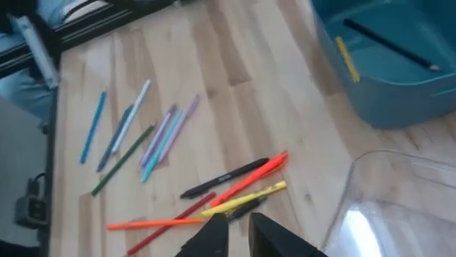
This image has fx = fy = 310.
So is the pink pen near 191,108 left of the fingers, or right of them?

That's left.

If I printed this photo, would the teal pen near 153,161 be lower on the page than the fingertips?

No.

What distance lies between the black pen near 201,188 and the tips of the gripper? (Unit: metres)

Roughly 0.355 m.

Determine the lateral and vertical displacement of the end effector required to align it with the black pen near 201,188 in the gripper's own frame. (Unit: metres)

It's 0.020 m to the left and 0.131 m down in the gripper's frame.

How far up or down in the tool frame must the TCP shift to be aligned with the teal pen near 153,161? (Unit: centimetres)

In the end effector's frame, the vertical correction needed to align with the teal pen near 153,161 is 10.8 cm down.

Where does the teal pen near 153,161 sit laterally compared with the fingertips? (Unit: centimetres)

That's 10.2 cm to the left.

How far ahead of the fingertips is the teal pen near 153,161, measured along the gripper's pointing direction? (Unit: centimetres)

The teal pen near 153,161: 38.9 cm.

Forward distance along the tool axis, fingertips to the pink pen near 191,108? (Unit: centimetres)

I'd say 44.7 cm.

